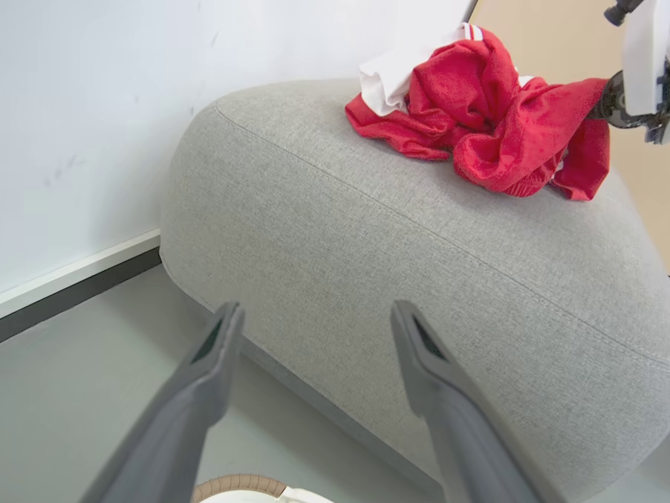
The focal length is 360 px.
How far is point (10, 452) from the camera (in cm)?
36.3
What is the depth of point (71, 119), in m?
0.386
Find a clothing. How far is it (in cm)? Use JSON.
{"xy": [512, 128], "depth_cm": 29.9}
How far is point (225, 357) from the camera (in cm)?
8.8
